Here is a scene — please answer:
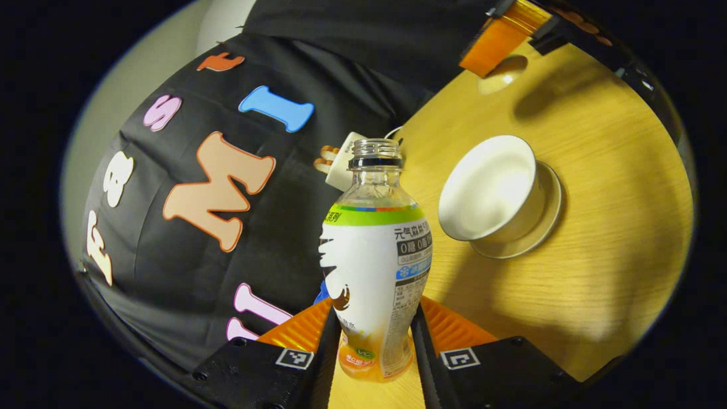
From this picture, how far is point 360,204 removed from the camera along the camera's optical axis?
0.10 metres

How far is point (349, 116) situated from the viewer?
2.671 feet

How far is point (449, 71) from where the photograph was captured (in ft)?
2.74

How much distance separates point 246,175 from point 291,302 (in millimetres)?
511

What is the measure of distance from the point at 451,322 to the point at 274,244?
0.66 m

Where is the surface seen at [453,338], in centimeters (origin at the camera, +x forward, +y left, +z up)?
(7.8, -4.3, -7.5)

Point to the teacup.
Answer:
(490, 187)

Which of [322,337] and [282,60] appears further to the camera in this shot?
[282,60]

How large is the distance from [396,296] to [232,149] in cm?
78.6

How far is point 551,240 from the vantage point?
0.12m

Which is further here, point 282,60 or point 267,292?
point 282,60

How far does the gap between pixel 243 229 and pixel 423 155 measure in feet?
1.98

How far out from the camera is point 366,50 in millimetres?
803

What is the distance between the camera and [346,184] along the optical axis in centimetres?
65.0

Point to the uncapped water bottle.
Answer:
(375, 264)

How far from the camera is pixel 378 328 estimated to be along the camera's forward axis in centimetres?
9.4

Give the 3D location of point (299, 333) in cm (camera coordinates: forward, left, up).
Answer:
(8.6, 3.4, -7.4)

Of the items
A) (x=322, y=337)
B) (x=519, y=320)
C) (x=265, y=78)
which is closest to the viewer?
(x=322, y=337)

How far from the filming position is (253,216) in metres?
0.64
